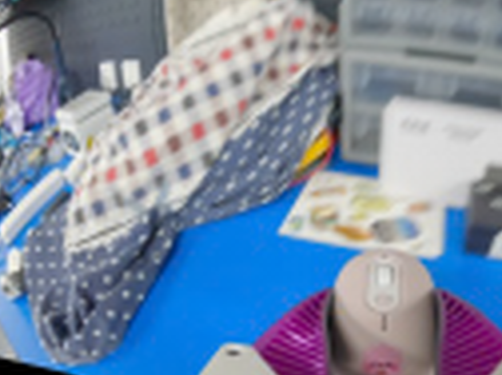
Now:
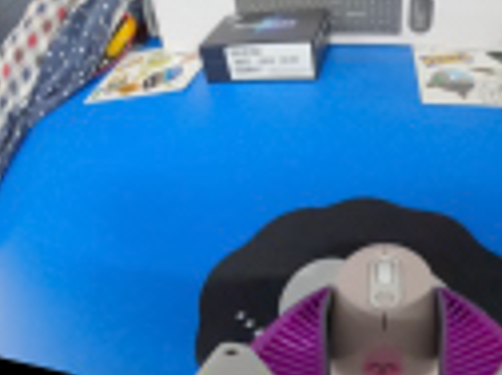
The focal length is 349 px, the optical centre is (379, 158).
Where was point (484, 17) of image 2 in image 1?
out of view
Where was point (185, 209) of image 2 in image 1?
out of view
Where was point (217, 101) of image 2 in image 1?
[485, 279]
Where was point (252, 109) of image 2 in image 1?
out of view
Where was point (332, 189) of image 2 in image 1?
out of view
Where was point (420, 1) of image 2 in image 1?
out of view
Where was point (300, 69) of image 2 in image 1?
out of view
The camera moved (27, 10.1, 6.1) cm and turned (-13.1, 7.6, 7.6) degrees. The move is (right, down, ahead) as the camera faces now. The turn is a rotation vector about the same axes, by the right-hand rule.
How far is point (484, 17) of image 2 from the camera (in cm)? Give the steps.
Same point in image 1: out of view, so can't triangulate
Depth ≈ 41.5 cm
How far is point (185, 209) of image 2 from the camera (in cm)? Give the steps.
Same point in image 1: out of view, so can't triangulate
Depth ≈ 25.3 cm
